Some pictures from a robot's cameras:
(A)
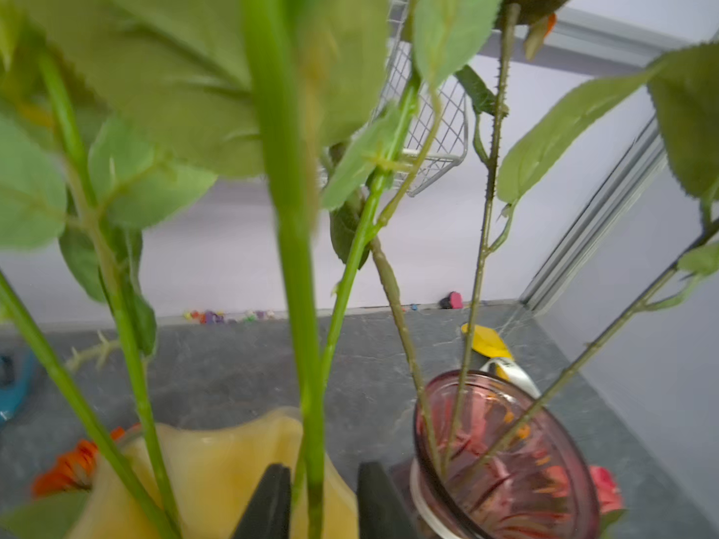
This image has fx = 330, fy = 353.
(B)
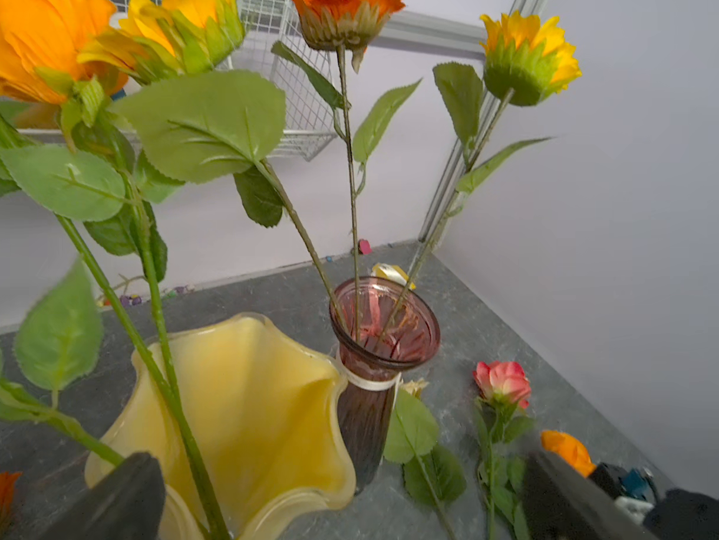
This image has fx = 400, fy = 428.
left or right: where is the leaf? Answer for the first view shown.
right
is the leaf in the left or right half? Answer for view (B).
left
